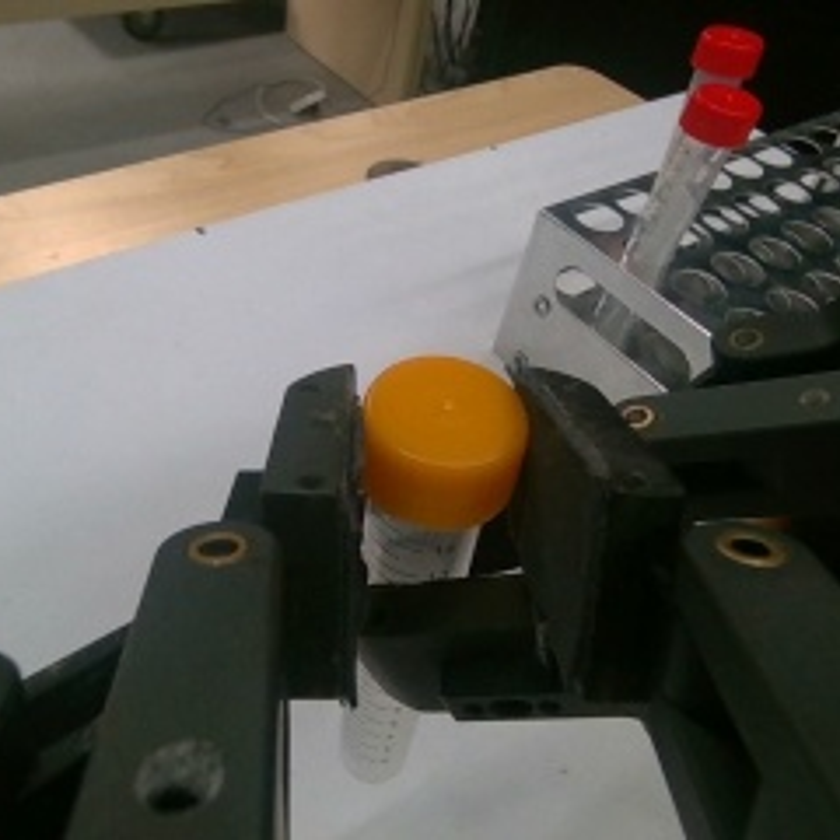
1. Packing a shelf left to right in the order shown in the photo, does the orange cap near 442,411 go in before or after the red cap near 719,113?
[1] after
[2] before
2
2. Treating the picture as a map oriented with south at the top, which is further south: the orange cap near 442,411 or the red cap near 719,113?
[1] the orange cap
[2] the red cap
2
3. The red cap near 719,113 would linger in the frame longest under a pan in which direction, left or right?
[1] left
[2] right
2
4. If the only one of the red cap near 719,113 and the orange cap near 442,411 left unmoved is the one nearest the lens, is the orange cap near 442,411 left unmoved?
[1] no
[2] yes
2
